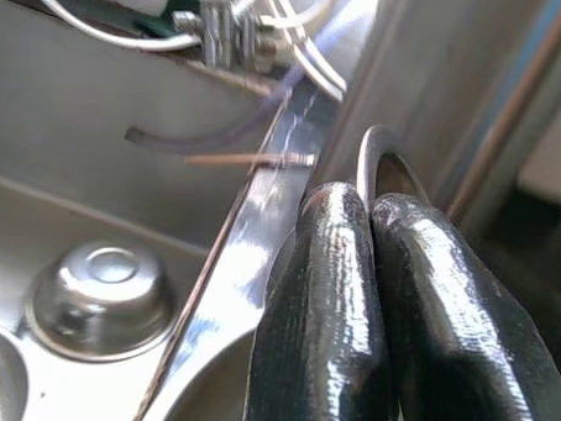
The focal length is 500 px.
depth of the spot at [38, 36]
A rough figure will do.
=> Estimated at 499 mm.
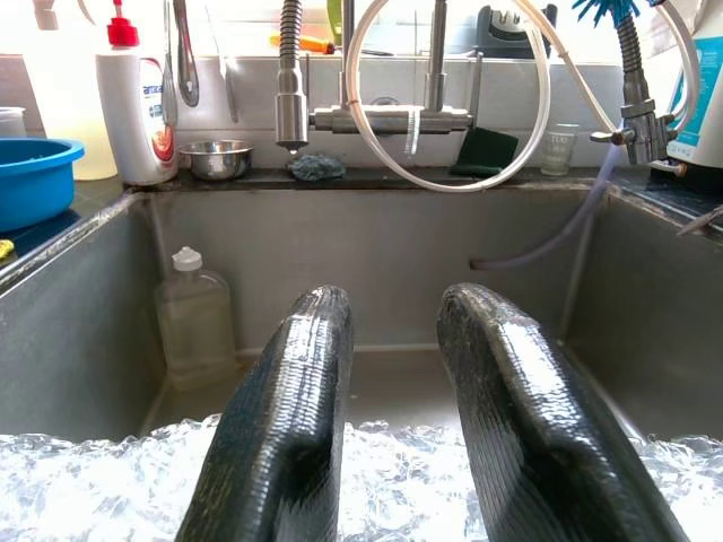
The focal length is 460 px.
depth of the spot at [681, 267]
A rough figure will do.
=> Estimated at 409 mm.
